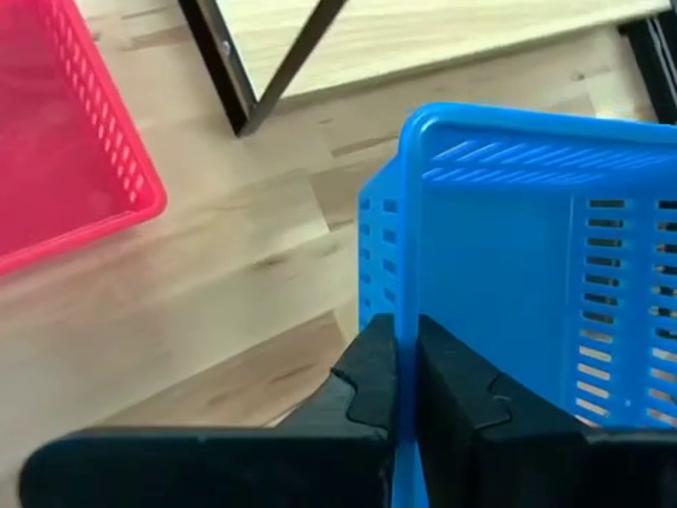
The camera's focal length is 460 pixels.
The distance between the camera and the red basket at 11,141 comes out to 0.235 m.
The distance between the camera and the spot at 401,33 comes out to 0.276 m.
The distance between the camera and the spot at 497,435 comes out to 0.055 m.
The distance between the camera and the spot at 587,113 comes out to 0.402 m.
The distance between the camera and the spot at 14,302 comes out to 0.229 m.
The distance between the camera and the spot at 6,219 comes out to 0.231 m.
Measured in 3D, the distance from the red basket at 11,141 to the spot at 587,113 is 0.429 m.
